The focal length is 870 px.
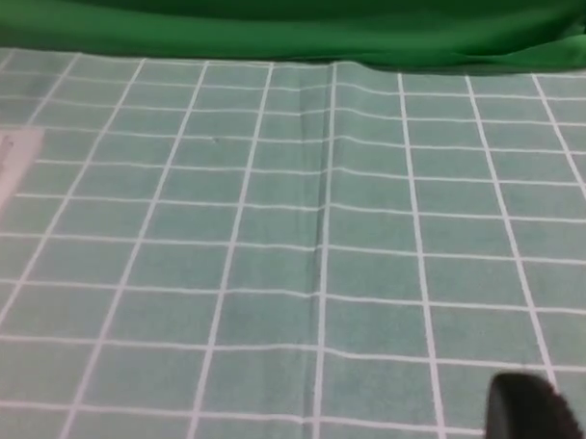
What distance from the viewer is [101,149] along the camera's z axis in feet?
1.611

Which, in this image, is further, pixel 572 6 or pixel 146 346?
pixel 572 6

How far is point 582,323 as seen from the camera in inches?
14.53

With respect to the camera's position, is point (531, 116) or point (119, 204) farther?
point (531, 116)

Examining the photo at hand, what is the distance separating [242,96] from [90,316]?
0.223 m

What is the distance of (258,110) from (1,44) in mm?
207

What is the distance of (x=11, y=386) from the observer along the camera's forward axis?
332 millimetres

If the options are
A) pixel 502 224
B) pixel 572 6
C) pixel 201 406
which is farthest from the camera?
pixel 572 6

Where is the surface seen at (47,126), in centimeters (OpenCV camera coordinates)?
(-14.3, -5.5, 51.3)

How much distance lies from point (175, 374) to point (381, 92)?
276mm

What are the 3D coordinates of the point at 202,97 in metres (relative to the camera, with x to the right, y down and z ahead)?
(-0.057, -0.077, 0.548)

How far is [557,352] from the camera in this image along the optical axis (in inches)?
13.91

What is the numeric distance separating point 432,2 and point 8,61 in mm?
291

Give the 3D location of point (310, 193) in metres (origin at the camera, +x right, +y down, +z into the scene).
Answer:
(0.009, -0.013, 0.453)

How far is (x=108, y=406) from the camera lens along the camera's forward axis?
0.324 meters

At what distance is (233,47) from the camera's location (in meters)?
0.606

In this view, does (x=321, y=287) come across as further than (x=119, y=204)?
No

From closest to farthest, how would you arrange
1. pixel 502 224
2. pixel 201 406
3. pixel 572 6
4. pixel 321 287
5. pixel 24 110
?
pixel 201 406 < pixel 321 287 < pixel 502 224 < pixel 24 110 < pixel 572 6

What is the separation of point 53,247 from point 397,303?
0.161m

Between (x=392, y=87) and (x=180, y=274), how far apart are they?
230 millimetres

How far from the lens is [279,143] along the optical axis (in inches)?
19.59

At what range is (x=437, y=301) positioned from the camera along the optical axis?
37.9 centimetres

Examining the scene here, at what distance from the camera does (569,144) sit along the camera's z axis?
1.647 ft
